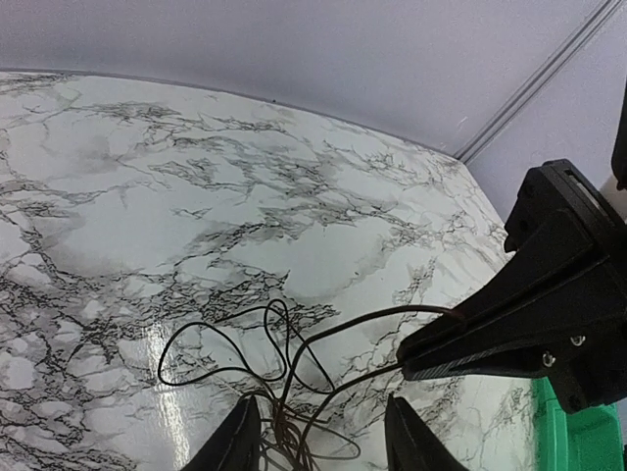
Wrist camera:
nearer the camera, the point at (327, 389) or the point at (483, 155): The point at (327, 389).
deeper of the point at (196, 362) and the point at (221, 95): The point at (221, 95).
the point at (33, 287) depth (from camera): 0.165m.
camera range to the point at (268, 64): 0.422m.
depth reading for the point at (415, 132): 0.670m.
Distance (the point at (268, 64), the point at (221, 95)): 0.085m.
